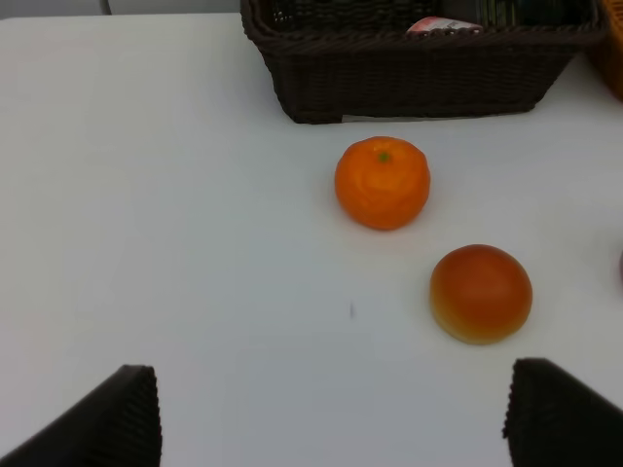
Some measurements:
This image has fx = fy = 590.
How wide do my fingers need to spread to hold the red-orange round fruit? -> 6.1cm
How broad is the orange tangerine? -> 6.8cm
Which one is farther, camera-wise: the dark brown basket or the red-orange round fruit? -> the dark brown basket
